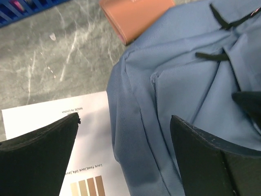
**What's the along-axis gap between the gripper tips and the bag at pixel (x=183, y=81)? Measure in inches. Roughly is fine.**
It's 2 in.

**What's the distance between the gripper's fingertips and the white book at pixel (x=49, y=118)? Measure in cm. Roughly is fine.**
About 10 cm straight-line.

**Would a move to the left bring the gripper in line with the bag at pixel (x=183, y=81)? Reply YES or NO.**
NO

